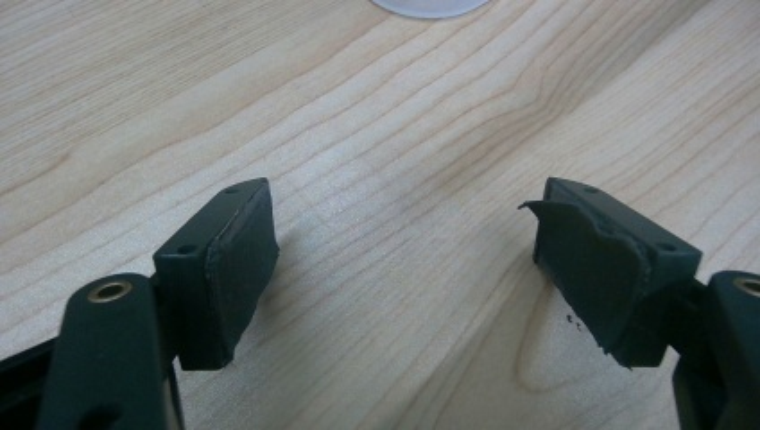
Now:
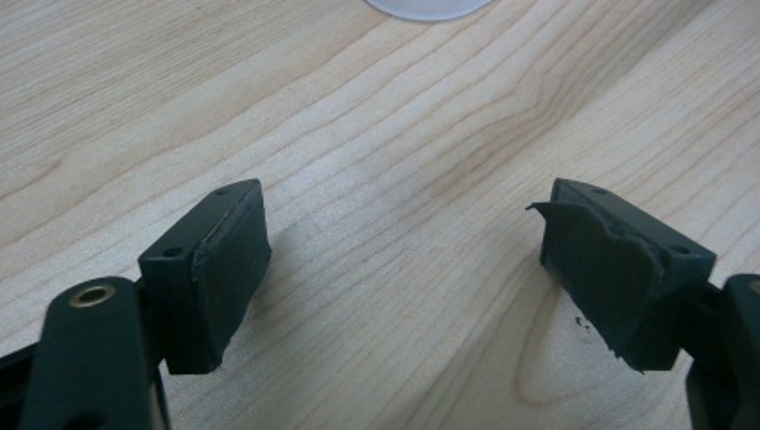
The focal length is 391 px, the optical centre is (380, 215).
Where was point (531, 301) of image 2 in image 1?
[531, 291]
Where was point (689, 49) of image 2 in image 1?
[687, 46]
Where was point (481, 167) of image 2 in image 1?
[481, 160]
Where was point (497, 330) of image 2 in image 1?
[497, 319]
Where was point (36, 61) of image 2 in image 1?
[46, 57]
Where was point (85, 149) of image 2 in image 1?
[93, 142]
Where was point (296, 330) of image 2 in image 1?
[300, 318]
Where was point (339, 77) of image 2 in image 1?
[342, 73]
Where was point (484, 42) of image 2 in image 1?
[485, 38]
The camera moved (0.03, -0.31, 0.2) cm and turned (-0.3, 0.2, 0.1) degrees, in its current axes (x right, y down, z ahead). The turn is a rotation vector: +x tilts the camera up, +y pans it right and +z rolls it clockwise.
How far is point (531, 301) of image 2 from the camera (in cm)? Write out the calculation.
Same point in image 1: (531, 291)
Lens distortion: small
Without the rotation = (531, 291) rotated by (0.3, -0.2, -0.1) degrees = (529, 289)
Shift in y = 289 - 301 = -12 px
Pixels from centre = 289 - 215 = 74 px
Depth = (focal length × move down - pixels from centre × move ahead) / shift = (391 × (-0.31) - 74 × 0.2) / (-12) = (-121.21 - 14.8) / (-12) = -136.01 / (-12) = 11.3 cm
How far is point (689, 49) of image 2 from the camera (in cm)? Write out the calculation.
Same point in image 1: (687, 46)
Lens distortion: small
Without the rotation = (687, 46) rotated by (0.3, -0.2, -0.1) degrees = (685, 43)
Shift in y = 43 - 49 = -6 px, too small to triangulate
Depth ≈ 13.9 cm
